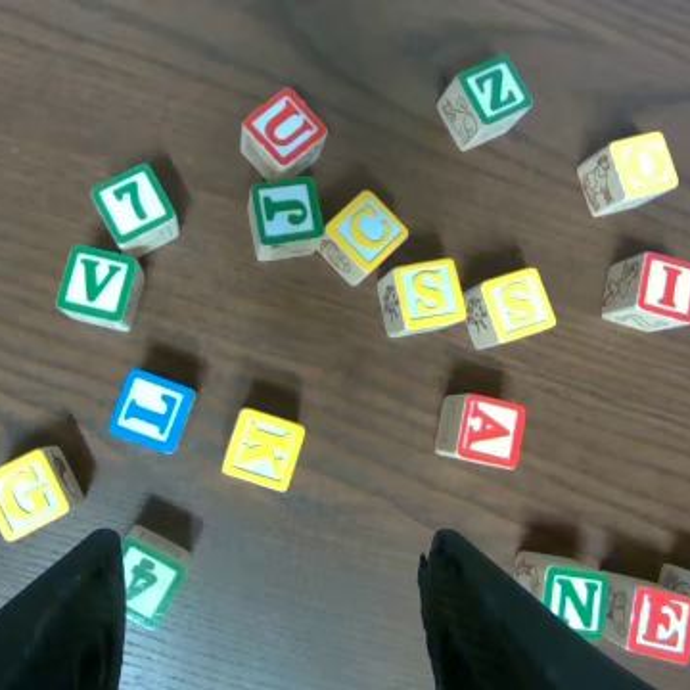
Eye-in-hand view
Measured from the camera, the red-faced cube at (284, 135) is 29 cm away.
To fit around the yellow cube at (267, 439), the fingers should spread 3 cm.
